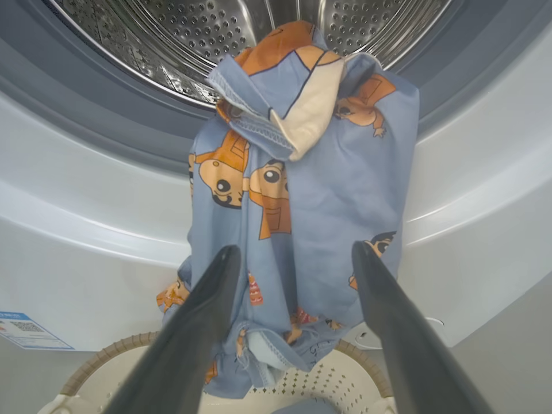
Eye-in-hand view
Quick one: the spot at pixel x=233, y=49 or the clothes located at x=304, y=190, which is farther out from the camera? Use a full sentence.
Given the clothes located at x=304, y=190 and the spot at pixel x=233, y=49, the farther one from the lens is the spot at pixel x=233, y=49.
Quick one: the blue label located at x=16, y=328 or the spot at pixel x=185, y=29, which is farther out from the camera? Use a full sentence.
Given the spot at pixel x=185, y=29 and the blue label located at x=16, y=328, the farther one from the lens is the spot at pixel x=185, y=29.
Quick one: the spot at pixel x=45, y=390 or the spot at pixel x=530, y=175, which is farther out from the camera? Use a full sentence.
Given the spot at pixel x=530, y=175 and the spot at pixel x=45, y=390, the farther one from the lens is the spot at pixel x=45, y=390.
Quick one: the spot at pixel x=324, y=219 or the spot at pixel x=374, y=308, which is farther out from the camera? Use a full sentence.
Given the spot at pixel x=374, y=308 and the spot at pixel x=324, y=219, the farther one from the lens is the spot at pixel x=324, y=219.
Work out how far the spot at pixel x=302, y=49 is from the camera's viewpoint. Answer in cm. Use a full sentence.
The depth of the spot at pixel x=302, y=49 is 17.2 centimetres.
